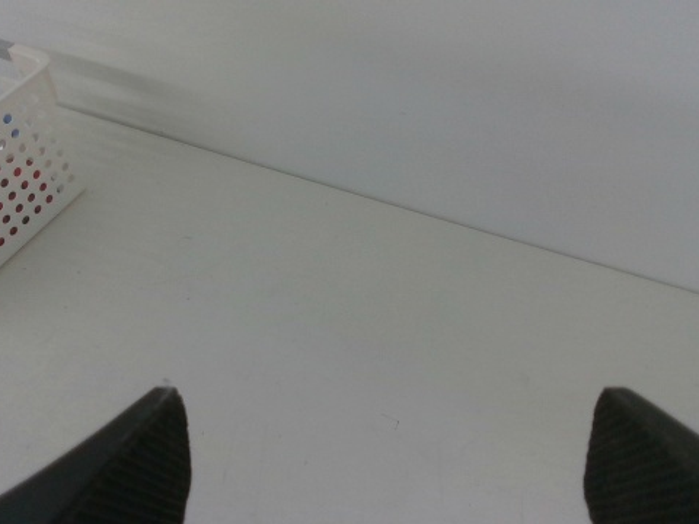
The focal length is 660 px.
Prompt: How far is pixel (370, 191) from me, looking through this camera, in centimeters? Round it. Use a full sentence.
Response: The z-distance from the camera to pixel (370, 191) is 64 centimeters.

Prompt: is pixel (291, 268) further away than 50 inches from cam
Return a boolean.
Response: False

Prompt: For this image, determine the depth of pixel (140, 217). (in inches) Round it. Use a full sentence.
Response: Pixel (140, 217) appears at a camera distance of 25 inches.

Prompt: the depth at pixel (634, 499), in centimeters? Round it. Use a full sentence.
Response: Pixel (634, 499) appears at a camera distance of 10 centimeters.

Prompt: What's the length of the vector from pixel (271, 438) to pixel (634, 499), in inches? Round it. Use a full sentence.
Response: The 3D distance between pixel (271, 438) and pixel (634, 499) comes to 16 inches.

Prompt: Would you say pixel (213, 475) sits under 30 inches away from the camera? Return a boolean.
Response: True

